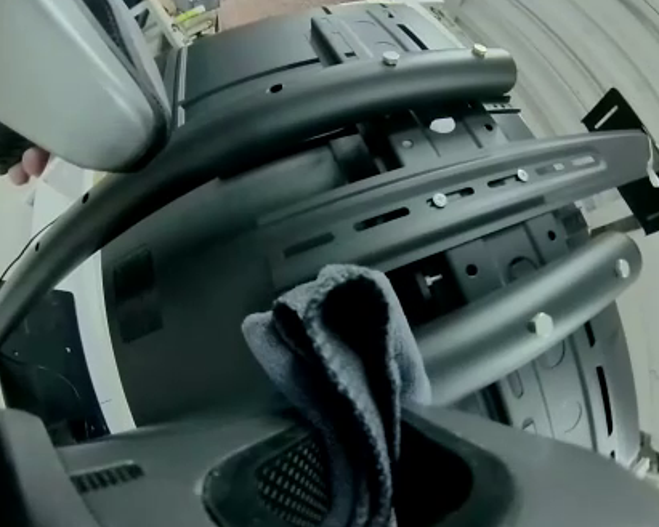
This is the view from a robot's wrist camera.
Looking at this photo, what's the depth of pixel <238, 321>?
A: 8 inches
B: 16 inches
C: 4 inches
A: 8 inches
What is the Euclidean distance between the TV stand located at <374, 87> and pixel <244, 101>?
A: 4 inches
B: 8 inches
A: 4 inches
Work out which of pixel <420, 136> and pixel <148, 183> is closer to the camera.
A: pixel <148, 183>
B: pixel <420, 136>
A: pixel <148, 183>
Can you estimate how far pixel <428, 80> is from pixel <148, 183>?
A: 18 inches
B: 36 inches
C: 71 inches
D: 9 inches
D: 9 inches
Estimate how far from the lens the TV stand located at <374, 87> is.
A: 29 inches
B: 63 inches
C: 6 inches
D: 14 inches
C: 6 inches
